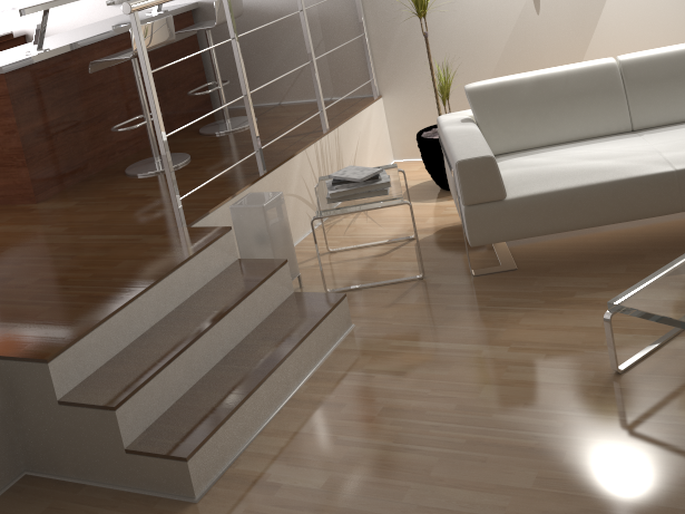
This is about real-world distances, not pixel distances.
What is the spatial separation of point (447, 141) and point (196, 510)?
2.07 m

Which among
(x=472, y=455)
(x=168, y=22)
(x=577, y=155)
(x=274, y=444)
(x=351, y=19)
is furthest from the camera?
(x=351, y=19)

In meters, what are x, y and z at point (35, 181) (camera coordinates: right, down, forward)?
(-1.70, -0.40, 5.30)

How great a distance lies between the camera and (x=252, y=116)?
4.95 meters

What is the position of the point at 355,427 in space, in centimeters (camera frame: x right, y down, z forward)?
(4, 57, 350)

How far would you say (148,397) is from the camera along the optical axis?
3.43 meters

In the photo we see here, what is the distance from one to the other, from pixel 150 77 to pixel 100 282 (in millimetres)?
931

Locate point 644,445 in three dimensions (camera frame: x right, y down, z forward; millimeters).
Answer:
(887, 539, 3138)

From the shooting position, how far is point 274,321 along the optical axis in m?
4.05

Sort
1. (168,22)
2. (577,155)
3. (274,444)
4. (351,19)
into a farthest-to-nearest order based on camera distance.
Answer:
(351,19)
(168,22)
(577,155)
(274,444)

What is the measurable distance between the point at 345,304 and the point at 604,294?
1.04 m

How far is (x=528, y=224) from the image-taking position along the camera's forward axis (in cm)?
426

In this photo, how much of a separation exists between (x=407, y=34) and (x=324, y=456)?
11.1 ft

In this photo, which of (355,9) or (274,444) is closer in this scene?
(274,444)

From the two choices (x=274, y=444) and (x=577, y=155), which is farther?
(x=577, y=155)

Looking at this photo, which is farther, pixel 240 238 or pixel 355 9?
pixel 355 9

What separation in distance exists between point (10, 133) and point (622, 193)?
3.17 meters

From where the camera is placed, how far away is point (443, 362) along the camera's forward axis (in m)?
3.82

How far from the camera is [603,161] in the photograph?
4.39 meters

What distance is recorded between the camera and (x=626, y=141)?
4.60 meters

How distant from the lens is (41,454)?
3529 millimetres

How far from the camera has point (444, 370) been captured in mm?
3762

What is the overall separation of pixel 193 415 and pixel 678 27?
3529 mm
